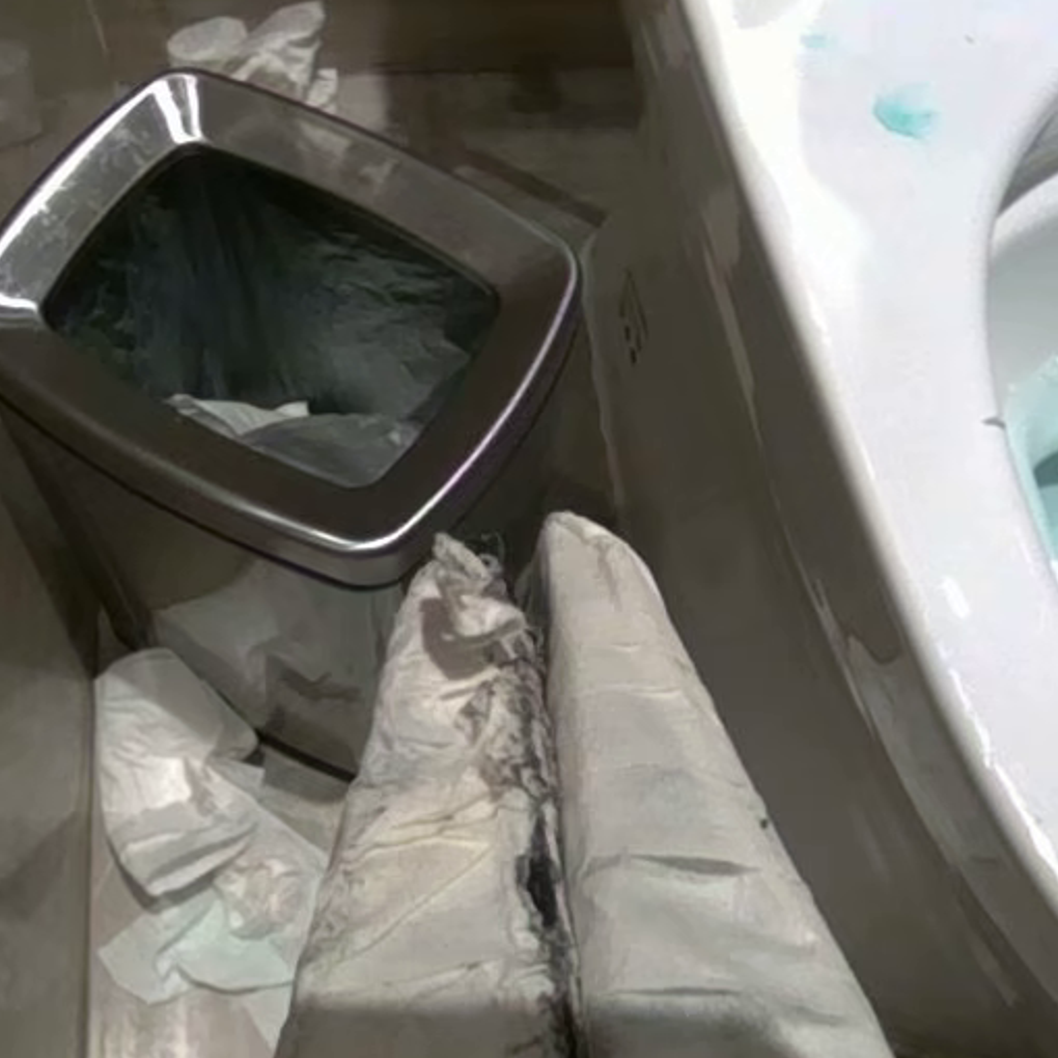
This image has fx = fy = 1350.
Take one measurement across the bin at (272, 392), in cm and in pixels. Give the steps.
Physical size ~ 25.8 cm
Edges: (12, 218), (482, 534)
Size in pixels = sqrt((482 - 12)**2 + (534 - 218)**2) = 566 px
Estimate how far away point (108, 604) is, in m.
0.760
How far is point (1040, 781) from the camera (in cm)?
33.6
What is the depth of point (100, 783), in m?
0.806
